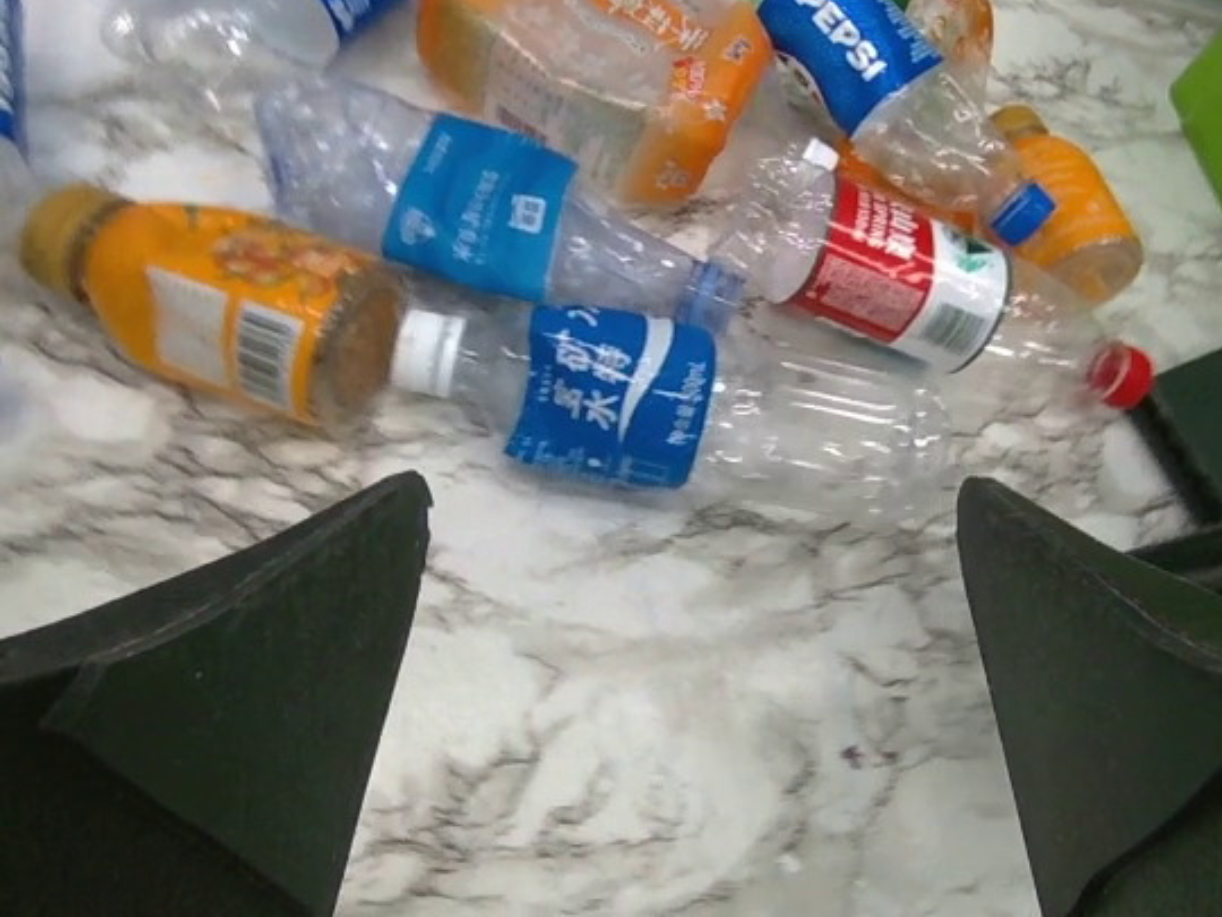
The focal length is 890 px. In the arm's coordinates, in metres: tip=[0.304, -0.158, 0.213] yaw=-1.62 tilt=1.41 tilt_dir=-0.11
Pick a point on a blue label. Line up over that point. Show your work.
Blue label: at (621, 383)
Spot straight below the gripper: (521, 707)
Error right in the image ≈ 0.015 m
Error up in the image ≈ 0.100 m
Image right, in the arm's axes = (cos(yaw), sin(yaw)) = (cos(-1.62), sin(-1.62)) = (-0.049, -0.999)
Image up, in the arm's axes = (-sin(yaw), cos(yaw)) = (0.999, -0.049)
Move = error right × image right + error up × image up = 0.015 × (-0.049, -0.999) + 0.100 × (0.999, -0.049) = (0.099, -0.020) m
New position = tip + move = (0.304, -0.158) + (0.099, -0.020) = (0.403, -0.178) m
Length of the move = √(0.099² + (-0.020)²) = 0.101 m
Lined up before the move (within 0.02 m)? 0.101 ≥ 0.02, so no
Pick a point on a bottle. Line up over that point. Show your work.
Bottle: at (465, 202)
Spot straight below the gripper: (521, 707)
Error right in the image ≈ -0.049 m
Error up in the image ≈ 0.174 m
Image right, in the arm's axes = (cos(yaw), sin(yaw)) = (cos(-1.62), sin(-1.62)) = (-0.049, -0.999)
Image up, in the arm's axes = (-sin(yaw), cos(yaw)) = (0.999, -0.049)
Move = error right × image right + error up × image up = -0.049 × (-0.049, -0.999) + 0.174 × (0.999, -0.049) = (0.176, 0.040) m
New position = tip + move = (0.304, -0.158) + (0.176, 0.040) = (0.480, -0.118) m
Length of the move = √(0.176² + 0.040²) = 0.180 m
Lined up before the move (within 0.02 m)? 0.180 ≥ 0.02, so no
